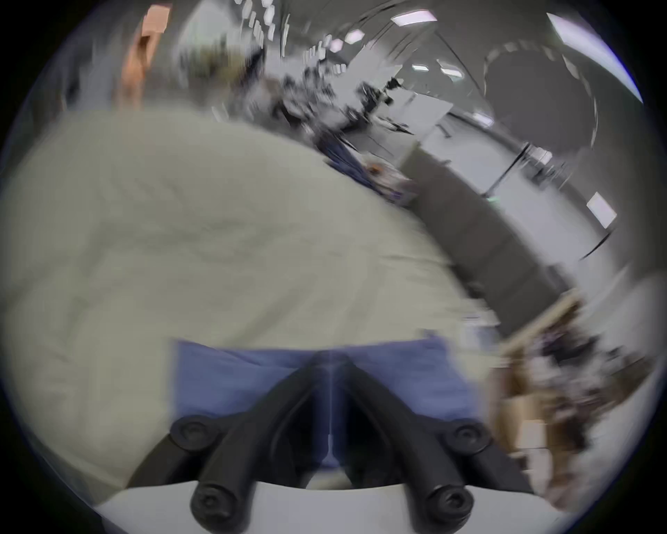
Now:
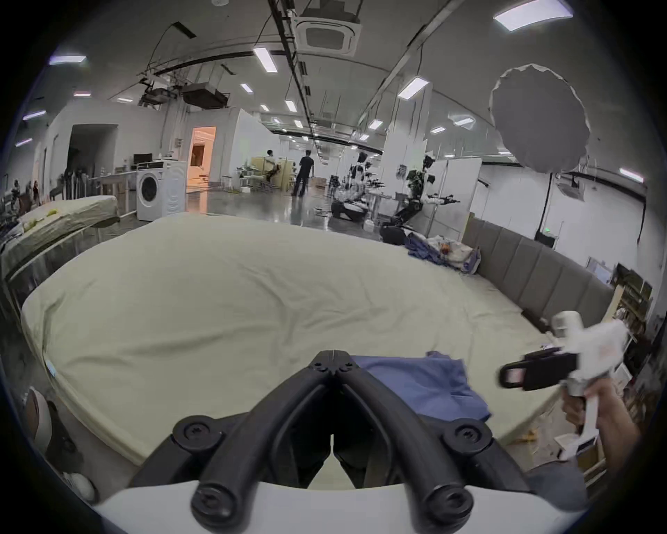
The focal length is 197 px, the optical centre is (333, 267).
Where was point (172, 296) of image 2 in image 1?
out of view
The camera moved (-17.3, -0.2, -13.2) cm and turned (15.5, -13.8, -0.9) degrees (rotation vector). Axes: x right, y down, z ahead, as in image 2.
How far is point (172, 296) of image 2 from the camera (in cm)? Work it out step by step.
Match in image 1: out of view, so can't triangulate
Estimated depth ≈ 30.1 cm
